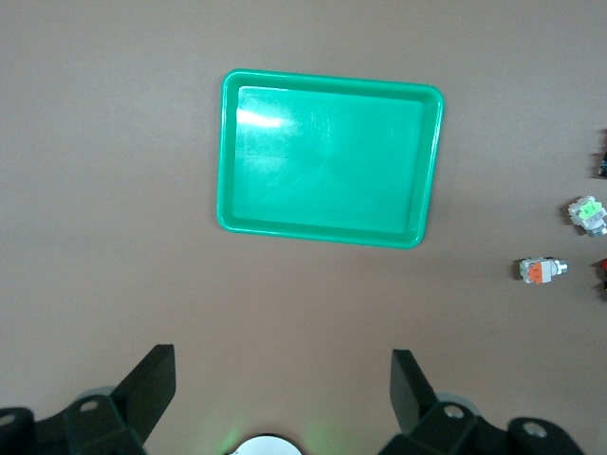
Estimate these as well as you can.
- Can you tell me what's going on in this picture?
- An empty green tray sits on a plain greyish-brown surface, with a few small parts off to the right and black gripper fingers at the bottom.
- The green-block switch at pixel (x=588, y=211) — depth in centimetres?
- 56.9 cm
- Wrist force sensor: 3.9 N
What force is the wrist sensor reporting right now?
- The wrist force sensor reads 3.9 N.
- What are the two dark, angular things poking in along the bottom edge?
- Gripper fingers
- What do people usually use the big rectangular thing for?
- Holding or carrying items
